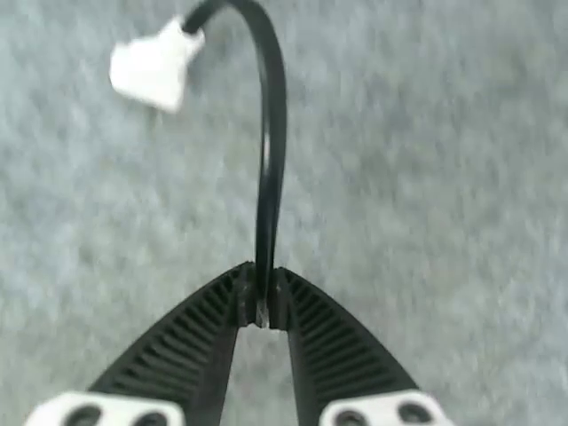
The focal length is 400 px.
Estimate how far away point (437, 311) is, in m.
0.20
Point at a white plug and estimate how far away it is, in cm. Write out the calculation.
Location: (156, 70)
Edge pixels: (138, 100), (167, 22)
Span in pixels = sqrt((167 - 138)**2 + (100 - 22)**2) = 83 px
True span ~ 3.1 cm
Depth = focal length * true span / span in pixels = 400 * 3.1 / 83 = 14.9 cm
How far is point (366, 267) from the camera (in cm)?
18.8
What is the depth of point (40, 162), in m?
0.16
